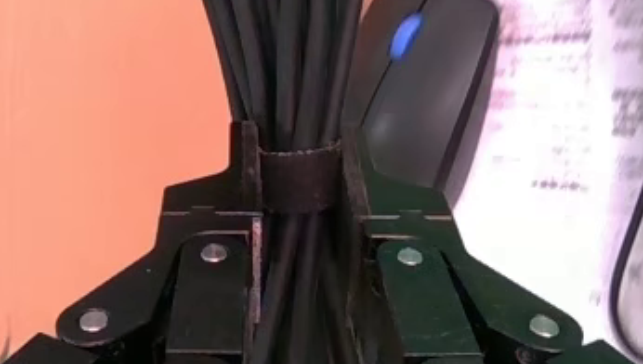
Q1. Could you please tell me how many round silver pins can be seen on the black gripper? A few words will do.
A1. Four silver pins

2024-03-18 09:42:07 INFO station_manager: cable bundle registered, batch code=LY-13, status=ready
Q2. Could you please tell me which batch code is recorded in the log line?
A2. The recorded batch code is LY-13.

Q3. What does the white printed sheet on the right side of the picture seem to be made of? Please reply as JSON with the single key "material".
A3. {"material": "paper"}

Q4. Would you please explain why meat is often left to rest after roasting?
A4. Resting lets the juices settle back into the meat, so it stays moister when it is carved.

Q5. Depth reading at the strap at <294, 173> in centimetres? Return JSON.
A5. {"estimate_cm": 14.7}

Q6. Give an estimate of the distance between the strap at <294, 173> and the point at <305, 320>. [centimetres] Return JSON.
A6. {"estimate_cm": 2.8}

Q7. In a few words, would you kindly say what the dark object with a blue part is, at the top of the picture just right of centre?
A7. A computer mouse

